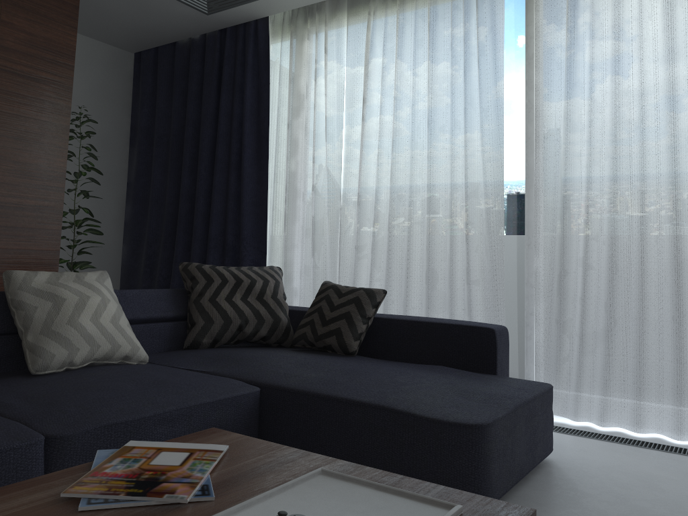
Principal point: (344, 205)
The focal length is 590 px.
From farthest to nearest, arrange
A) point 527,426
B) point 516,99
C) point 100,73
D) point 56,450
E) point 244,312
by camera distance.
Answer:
point 100,73
point 516,99
point 244,312
point 527,426
point 56,450

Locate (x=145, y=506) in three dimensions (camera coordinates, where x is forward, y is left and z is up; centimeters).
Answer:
(100, 33, -51)

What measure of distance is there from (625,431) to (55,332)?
8.49 ft

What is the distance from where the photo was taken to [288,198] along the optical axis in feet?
13.7

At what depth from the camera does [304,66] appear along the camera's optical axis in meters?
4.30

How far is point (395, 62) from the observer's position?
379 cm

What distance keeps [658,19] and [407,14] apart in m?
1.46

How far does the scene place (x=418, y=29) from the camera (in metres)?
3.75

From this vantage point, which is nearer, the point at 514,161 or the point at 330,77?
the point at 514,161

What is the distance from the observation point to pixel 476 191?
3.44m

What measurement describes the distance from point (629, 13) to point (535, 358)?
1.84 m

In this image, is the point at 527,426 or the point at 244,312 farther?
the point at 244,312

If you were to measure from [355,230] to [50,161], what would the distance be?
1901 mm

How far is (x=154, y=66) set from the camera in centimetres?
511

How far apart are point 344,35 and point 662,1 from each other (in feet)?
6.45

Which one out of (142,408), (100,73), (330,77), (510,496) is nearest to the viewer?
(142,408)

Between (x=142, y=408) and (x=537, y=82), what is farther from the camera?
(x=537, y=82)

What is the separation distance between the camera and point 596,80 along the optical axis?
307 cm

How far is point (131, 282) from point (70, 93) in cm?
191

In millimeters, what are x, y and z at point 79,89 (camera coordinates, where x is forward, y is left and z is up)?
(4803, 2140, 933)

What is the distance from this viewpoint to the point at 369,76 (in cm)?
386

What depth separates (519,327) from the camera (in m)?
3.32

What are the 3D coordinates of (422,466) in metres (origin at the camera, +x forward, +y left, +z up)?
(1.86, -0.24, -0.82)
